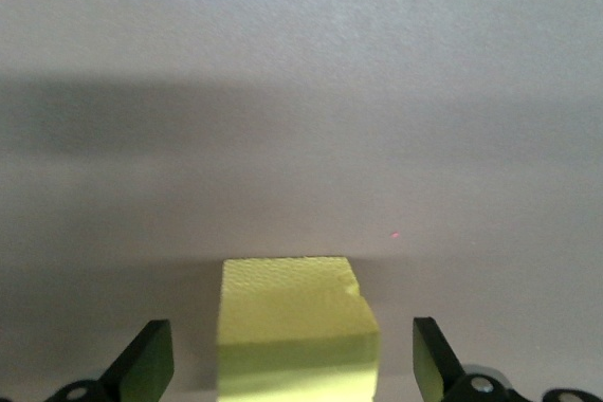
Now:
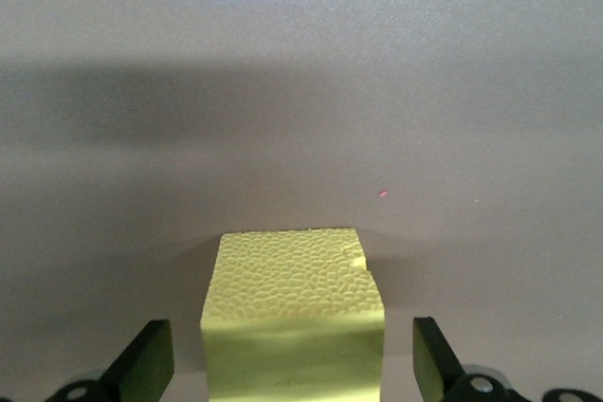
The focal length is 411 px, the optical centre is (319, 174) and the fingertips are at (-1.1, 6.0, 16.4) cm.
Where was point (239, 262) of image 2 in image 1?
[245, 287]
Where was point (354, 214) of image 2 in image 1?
[349, 241]
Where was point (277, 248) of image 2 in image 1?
[278, 274]
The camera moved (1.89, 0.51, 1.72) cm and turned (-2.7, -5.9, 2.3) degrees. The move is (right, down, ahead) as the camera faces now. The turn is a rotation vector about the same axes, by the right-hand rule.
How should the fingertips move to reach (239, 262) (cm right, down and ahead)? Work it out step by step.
Match in image 1: (245, 287)
Lens distortion: small
Corrected for the turn = (245, 287) rotated by (2.7, 5.9, -2.3) degrees = (293, 267)
Disparity in x = 293 - 239 = 54 px
Pixels from centre = 293 - 319 = -26 px
Depth = (focal length * move right - pixels from centre * move ahead) / disparity = (411 * 1.89 - (-26) * 1.72) / 54 = (776.79 - (-44.72)) / 54 = 821.51 / 54 = 15.2 cm
Right of the camera = (x - centre x) * depth / focal length = (239 - 319) * 15.2 / 411 = -3.0 cm
Down from the camera = (y - centre y) * depth / focal length = (262 - 174) * 15.2 / 411 = 3.3 cm
From the fingertips = (right, down, depth) - fingertips = (-3.0, 3.3, 15.2) - (-1.1, 6.0, 16.4) = (-1.9, -2.7, -1.2) cm
Would closing now pinch that exact spot? no
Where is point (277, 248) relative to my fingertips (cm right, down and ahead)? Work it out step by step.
Match in image 1: (278, 274)
Lens distortion: small
Corrected for the turn = (278, 274) rotated by (2.7, 5.9, -2.3) degrees = (324, 254)
Disparity in x = 324 - 277 = 47 px
Pixels from centre = 324 - 319 = 5 px
Depth = (focal length * move right - pixels from centre * move ahead) / disparity = (411 * 1.89 - 5 * 1.72) / 47 = (776.79 - 8.6) / 47 = 768.19 / 47 = 16.3 cm
Right of the camera = (x - centre x) * depth / focal length = (277 - 319) * 16.3 / 411 = -1.7 cm
Down from the camera = (y - centre y) * depth / focal length = (248 - 174) * 16.3 / 411 = 2.9 cm
From the fingertips = (right, down, depth) - fingertips = (-1.7, 2.9, 16.3) - (-1.1, 6.0, 16.4) = (-0.6, -3.1, -0.1) cm
Would closing now pinch that exact spot? no
